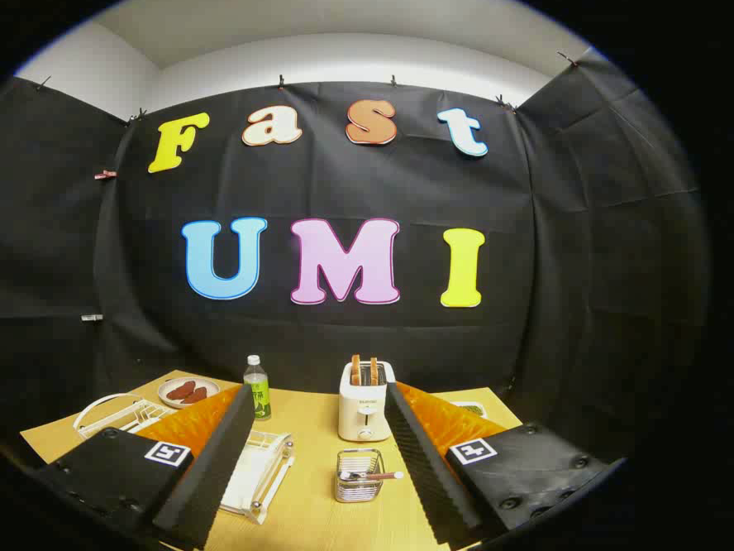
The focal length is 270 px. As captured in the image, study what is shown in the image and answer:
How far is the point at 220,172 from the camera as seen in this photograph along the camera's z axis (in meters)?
0.826

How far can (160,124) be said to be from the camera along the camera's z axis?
79.6cm

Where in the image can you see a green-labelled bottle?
(257, 388)

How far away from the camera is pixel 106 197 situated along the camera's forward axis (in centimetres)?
73.7

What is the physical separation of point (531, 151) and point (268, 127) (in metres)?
1.157

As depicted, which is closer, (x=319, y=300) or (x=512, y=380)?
(x=319, y=300)

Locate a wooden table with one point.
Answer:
(317, 515)

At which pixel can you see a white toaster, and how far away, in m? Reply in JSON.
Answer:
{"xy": [364, 406], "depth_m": 0.490}

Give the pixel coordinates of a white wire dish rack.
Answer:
(267, 463)

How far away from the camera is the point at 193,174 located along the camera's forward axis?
32.04 inches

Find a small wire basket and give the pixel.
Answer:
(359, 476)

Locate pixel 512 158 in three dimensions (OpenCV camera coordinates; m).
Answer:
(0.663, -0.578, 0.964)

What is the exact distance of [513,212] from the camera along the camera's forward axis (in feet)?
3.108

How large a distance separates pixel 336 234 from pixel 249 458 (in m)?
0.761

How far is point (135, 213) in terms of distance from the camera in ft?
2.558

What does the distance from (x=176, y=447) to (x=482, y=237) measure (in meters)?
1.019

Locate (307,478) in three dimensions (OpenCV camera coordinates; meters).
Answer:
(-0.092, 0.453, 0.372)

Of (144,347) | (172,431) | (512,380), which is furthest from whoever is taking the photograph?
(512,380)

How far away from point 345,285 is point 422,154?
0.627m

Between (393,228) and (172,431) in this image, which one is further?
(393,228)

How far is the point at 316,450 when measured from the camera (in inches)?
18.77

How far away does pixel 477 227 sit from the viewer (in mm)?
922
